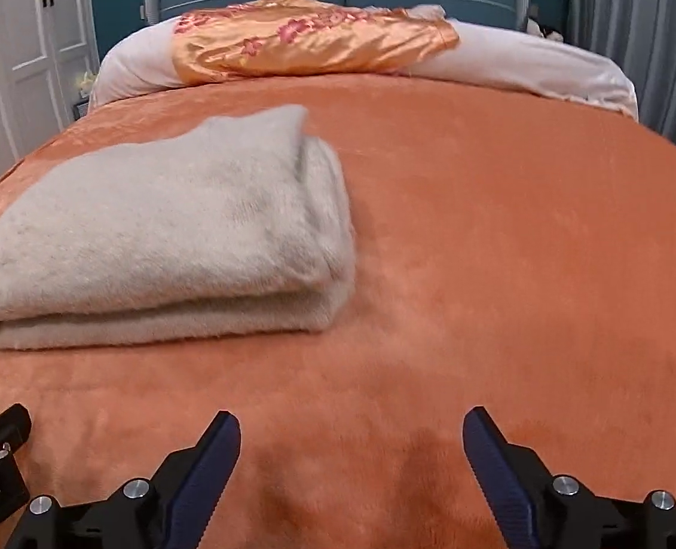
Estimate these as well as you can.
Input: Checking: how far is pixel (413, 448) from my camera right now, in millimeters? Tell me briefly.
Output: About 127 mm from the camera.
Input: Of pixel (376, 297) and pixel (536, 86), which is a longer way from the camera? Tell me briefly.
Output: Pixel (536, 86) is more distant.
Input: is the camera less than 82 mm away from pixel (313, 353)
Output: nope
